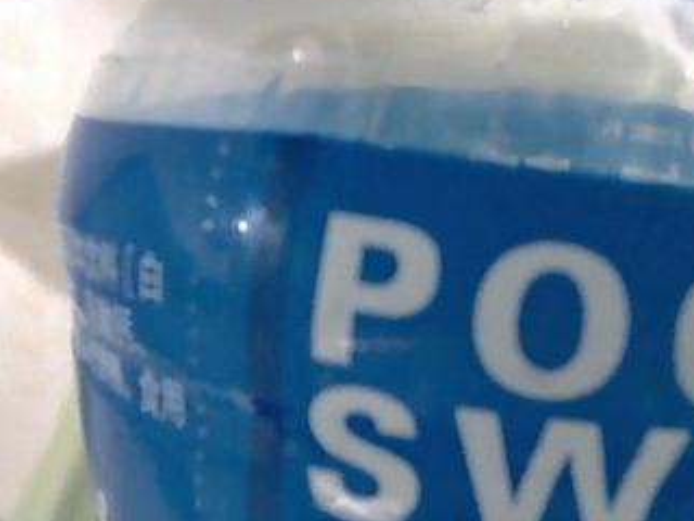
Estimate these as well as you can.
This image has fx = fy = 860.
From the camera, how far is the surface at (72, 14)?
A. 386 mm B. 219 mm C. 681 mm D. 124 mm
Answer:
A. 386 mm
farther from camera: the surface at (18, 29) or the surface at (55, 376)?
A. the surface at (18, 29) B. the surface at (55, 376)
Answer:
B. the surface at (55, 376)
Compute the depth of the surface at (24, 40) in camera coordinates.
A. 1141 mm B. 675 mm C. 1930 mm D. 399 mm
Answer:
D. 399 mm
